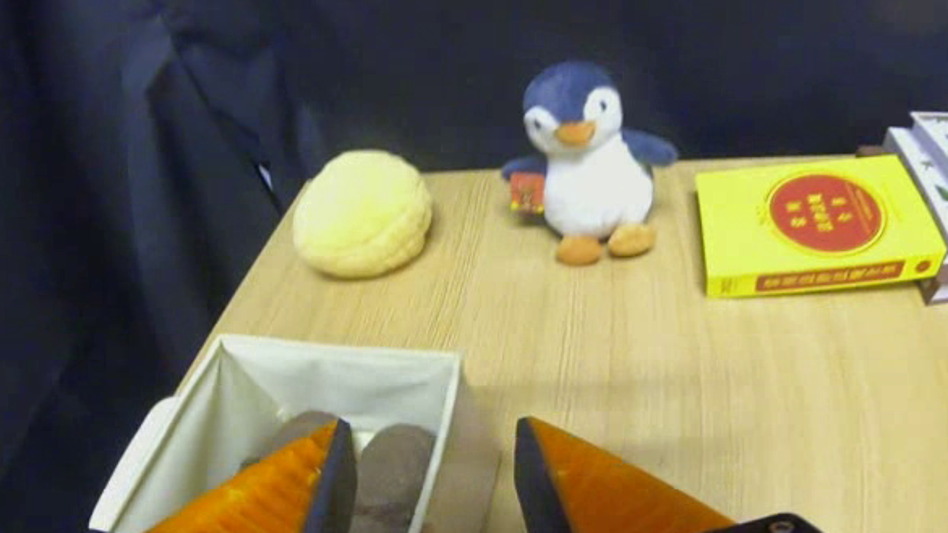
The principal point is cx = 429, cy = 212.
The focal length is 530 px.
Could you estimate the x, y, z coordinates of the yellow book relative to the camera? I'd like them in centimeters, and the axes are x right, y down, z forward.
=> (40.3, 1.5, 44.4)
